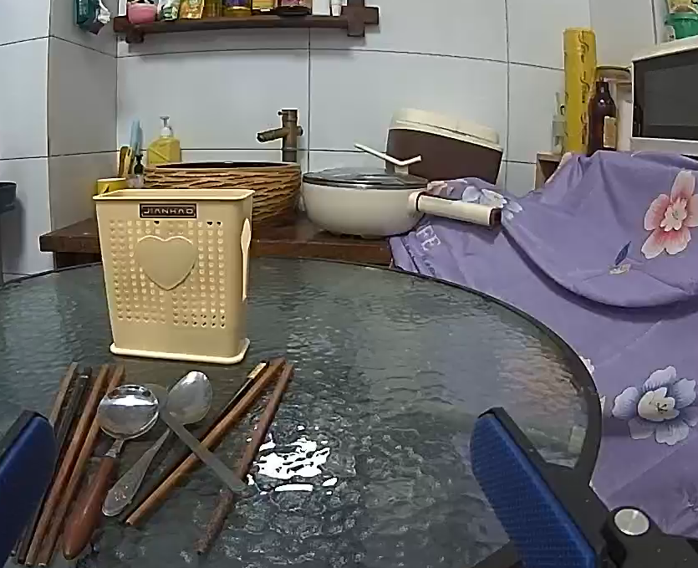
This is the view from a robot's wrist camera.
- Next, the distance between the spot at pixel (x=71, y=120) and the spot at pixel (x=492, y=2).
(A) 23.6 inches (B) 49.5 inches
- B
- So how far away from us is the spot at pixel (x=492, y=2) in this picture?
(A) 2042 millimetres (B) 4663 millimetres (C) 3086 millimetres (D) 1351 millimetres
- D
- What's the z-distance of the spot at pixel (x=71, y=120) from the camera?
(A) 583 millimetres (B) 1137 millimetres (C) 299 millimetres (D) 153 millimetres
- B
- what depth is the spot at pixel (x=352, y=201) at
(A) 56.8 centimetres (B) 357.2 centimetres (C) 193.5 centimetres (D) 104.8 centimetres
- D
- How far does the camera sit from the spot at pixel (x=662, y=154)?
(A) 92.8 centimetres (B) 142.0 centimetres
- A
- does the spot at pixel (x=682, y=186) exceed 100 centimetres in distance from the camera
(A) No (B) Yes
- A
